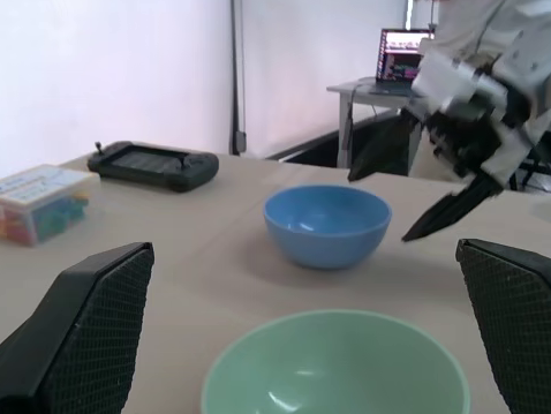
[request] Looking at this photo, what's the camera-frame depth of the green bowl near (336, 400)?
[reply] roughly 0.291m
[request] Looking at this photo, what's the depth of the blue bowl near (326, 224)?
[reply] roughly 0.524m
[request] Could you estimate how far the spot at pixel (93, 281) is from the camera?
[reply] roughly 0.073m
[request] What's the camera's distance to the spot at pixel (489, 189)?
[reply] roughly 0.371m
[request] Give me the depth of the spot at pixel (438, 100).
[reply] roughly 0.348m
